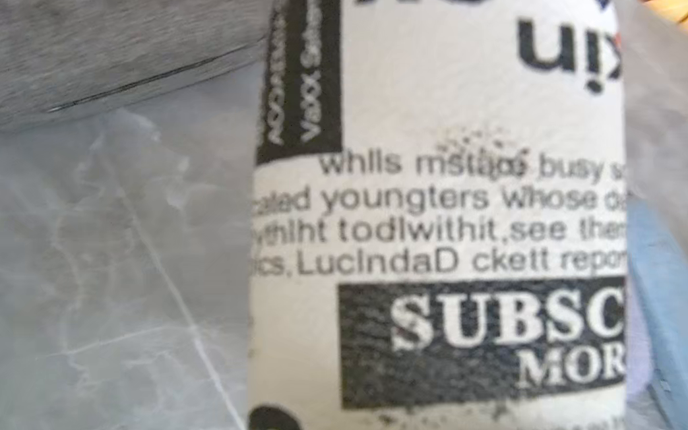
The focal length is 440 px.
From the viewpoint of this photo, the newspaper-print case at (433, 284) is 5.7 centimetres away.
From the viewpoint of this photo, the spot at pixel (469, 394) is 5.6 centimetres away.
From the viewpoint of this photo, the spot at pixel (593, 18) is 6.4 centimetres away.
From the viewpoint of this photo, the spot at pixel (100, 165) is 24.6 centimetres away.
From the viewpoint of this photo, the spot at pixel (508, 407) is 5.5 centimetres away.
